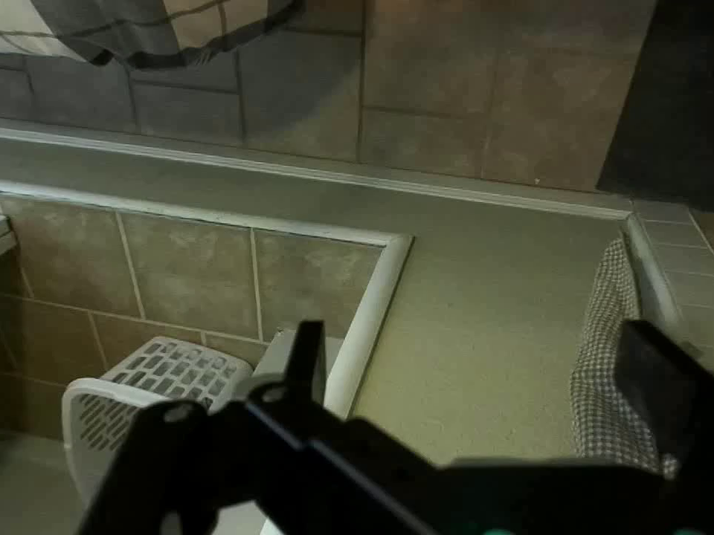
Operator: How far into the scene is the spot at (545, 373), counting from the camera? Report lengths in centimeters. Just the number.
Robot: 76.6
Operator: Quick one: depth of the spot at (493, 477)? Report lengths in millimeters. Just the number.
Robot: 91
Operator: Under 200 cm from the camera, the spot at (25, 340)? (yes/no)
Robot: yes
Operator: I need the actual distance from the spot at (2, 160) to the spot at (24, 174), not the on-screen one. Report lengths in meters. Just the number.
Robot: 0.104
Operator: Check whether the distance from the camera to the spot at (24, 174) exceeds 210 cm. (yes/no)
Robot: no
